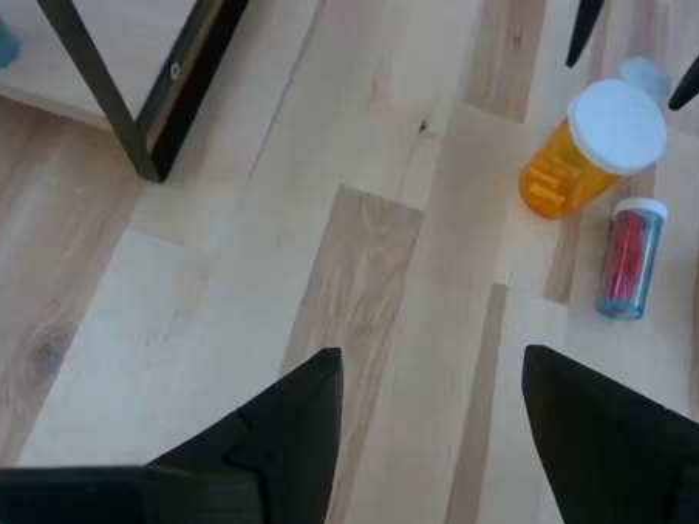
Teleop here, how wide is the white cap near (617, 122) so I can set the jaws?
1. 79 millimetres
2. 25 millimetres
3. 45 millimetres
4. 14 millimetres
3
